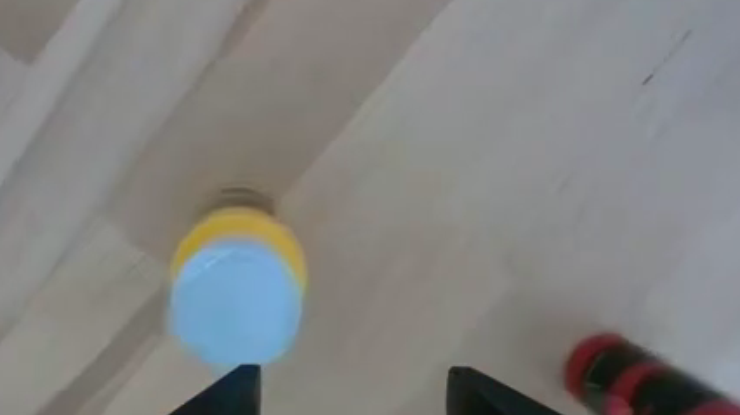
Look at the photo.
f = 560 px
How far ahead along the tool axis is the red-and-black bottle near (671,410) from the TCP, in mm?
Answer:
approx. 63 millimeters
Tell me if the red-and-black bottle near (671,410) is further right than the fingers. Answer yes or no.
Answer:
yes
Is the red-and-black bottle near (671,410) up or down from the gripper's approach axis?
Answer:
down
